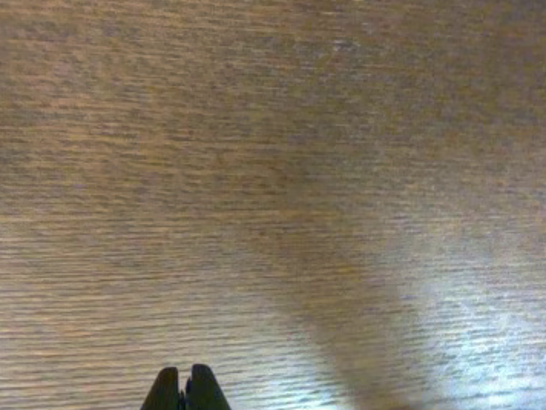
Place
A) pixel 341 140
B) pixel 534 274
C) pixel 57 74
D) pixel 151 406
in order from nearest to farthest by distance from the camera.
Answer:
pixel 151 406 < pixel 57 74 < pixel 341 140 < pixel 534 274

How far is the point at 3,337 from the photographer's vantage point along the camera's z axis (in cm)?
12.7

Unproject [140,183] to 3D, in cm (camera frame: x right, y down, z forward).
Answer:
(-3.6, -0.6, 13.1)

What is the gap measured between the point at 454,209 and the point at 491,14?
0.06m

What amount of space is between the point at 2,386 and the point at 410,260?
127mm

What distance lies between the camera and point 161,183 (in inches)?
5.24

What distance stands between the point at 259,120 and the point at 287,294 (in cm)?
5.2

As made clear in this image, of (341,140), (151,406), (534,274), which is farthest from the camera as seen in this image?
(534,274)

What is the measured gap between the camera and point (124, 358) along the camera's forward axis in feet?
0.46

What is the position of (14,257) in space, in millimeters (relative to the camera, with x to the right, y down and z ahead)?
(-69, 14, 124)

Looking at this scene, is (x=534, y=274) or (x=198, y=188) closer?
(x=198, y=188)

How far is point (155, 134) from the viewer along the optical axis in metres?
0.13

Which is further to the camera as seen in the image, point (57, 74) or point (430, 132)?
point (430, 132)

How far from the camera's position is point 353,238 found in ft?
0.51

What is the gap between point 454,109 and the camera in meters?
0.16

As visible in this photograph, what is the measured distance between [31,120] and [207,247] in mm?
58

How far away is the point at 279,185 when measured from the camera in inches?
5.66

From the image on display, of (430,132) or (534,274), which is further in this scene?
(534,274)

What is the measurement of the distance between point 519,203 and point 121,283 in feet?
0.41

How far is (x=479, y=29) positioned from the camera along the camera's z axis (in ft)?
0.51

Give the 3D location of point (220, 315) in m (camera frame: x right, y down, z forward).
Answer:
(-0.016, 0.032, 0.146)

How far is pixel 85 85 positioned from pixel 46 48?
1.3 cm

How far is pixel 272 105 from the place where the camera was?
13.9 centimetres
